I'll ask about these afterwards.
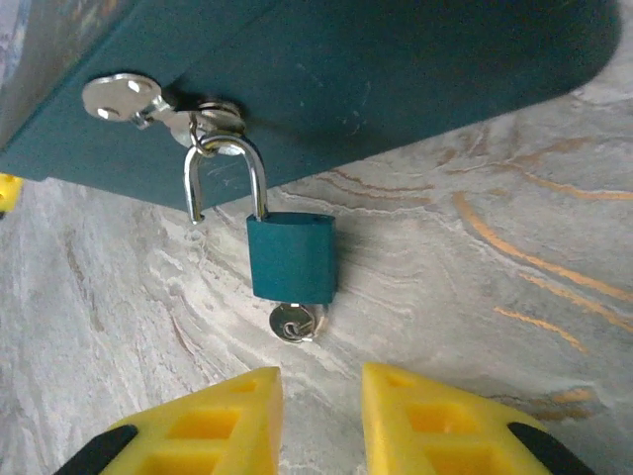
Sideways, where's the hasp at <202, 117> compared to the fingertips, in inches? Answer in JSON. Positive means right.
{"right_in": -1.1}
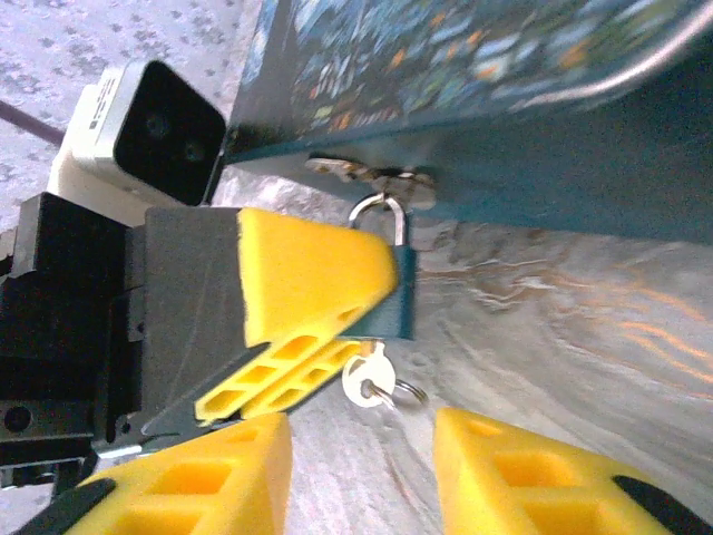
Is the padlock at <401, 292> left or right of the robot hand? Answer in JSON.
{"estimate": "right"}
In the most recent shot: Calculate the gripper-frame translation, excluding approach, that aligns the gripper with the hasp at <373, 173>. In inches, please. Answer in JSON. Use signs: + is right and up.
{"right_in": 0.1, "up_in": 1.8}
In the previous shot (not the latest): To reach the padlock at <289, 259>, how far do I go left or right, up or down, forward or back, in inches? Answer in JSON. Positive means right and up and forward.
{"right_in": -0.3, "up_in": 0.9, "forward_in": 0.9}
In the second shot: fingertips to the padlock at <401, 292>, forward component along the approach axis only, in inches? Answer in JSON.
{"estimate_in": 1.1}
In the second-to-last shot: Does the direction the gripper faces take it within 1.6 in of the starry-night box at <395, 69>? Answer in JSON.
{"estimate": false}
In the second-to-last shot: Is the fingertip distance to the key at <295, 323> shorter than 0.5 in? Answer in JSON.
{"estimate": false}
